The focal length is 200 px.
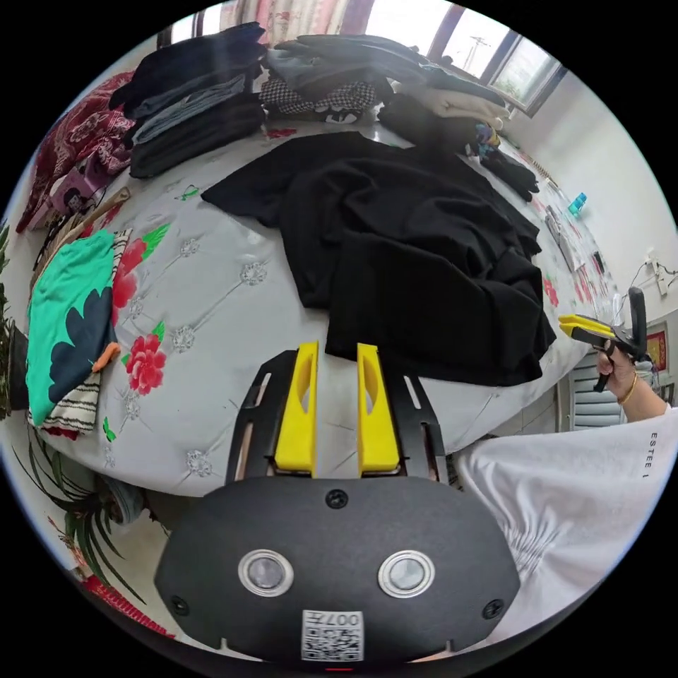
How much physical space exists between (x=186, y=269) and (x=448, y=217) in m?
0.409

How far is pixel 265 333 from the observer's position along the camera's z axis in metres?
0.206

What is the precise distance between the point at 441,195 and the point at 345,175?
18.6 cm

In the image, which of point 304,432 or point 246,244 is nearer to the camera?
point 304,432

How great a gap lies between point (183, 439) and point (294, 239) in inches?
10.69

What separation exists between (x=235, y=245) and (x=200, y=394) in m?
0.193

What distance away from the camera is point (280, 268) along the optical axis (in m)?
0.226

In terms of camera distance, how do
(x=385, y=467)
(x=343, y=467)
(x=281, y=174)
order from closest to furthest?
(x=385, y=467) → (x=343, y=467) → (x=281, y=174)

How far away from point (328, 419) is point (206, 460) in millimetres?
144

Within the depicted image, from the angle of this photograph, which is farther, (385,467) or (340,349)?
(340,349)

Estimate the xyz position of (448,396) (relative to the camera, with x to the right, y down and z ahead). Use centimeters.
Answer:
(13.0, 6.2, 21.8)

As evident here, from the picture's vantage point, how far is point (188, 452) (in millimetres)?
162

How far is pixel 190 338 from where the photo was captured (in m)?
0.194

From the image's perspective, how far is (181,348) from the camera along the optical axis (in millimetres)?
190

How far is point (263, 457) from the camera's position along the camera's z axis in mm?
61

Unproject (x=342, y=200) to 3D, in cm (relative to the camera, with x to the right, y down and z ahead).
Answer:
(0.1, -20.6, 24.2)

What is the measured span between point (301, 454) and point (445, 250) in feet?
0.926

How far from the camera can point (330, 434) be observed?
0.623 ft

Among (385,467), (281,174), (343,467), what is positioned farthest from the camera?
(281,174)

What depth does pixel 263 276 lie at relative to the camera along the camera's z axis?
22.1cm

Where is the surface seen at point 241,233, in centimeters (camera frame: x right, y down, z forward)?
(-13.8, -15.5, 23.1)

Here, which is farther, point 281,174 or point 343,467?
point 281,174

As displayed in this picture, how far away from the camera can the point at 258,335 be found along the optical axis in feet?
0.672
